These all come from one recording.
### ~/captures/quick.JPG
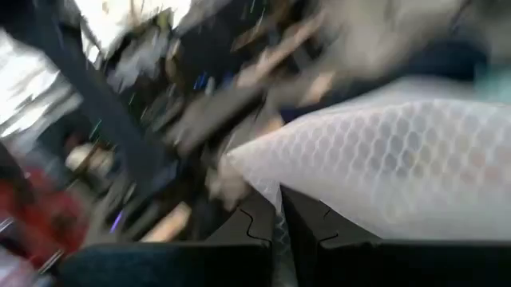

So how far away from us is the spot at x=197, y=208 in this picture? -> about 40.8 centimetres
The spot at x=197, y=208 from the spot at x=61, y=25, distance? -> about 30.3 centimetres
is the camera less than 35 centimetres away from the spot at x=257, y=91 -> no
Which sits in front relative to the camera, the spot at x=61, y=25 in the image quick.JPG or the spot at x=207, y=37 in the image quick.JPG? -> the spot at x=61, y=25 in the image quick.JPG
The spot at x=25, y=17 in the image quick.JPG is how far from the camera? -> about 31.2 centimetres
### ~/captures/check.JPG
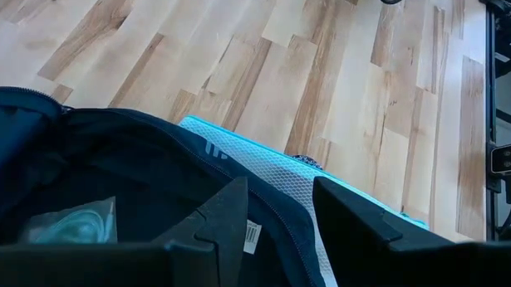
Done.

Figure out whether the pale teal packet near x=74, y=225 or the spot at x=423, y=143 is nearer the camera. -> the pale teal packet near x=74, y=225
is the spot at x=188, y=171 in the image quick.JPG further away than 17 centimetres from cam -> yes
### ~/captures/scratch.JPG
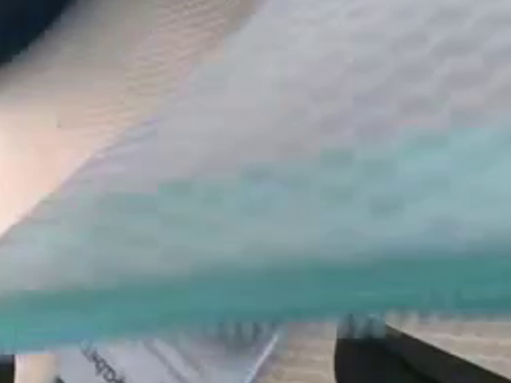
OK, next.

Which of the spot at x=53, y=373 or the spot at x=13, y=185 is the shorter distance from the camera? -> the spot at x=53, y=373
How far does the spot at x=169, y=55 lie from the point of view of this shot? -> about 20.7 centimetres
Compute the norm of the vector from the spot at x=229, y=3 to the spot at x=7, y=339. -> about 13.5 centimetres
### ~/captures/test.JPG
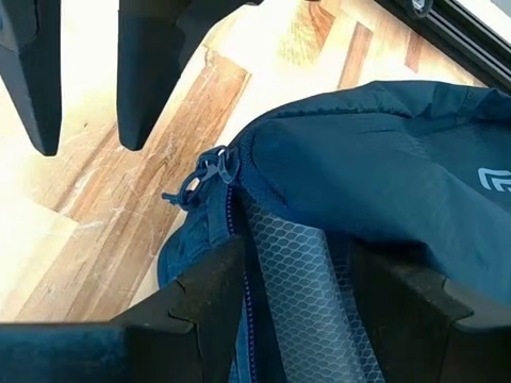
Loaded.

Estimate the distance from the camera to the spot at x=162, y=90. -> about 13.6 centimetres
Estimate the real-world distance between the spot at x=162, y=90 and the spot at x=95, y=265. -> about 10.5 centimetres
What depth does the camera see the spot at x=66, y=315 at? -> about 17.4 centimetres
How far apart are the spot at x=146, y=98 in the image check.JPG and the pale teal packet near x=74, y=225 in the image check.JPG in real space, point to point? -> about 16.1 centimetres
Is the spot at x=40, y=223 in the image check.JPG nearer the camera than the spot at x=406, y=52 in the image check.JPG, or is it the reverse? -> the spot at x=40, y=223 in the image check.JPG
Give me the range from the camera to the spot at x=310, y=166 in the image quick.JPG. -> about 10.3 centimetres
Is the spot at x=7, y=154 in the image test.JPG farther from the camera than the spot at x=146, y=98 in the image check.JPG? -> no
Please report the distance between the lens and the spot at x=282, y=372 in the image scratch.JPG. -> about 16.1 centimetres
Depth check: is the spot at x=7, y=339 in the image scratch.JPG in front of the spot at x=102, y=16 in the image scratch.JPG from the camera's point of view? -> yes
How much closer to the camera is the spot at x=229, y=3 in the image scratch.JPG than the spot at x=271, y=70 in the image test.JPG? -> 8.4 centimetres
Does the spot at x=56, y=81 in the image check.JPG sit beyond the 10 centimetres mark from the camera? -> yes
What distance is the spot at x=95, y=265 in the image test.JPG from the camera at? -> about 18.6 centimetres
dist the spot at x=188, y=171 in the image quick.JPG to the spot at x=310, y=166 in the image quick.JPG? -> about 29.9 centimetres
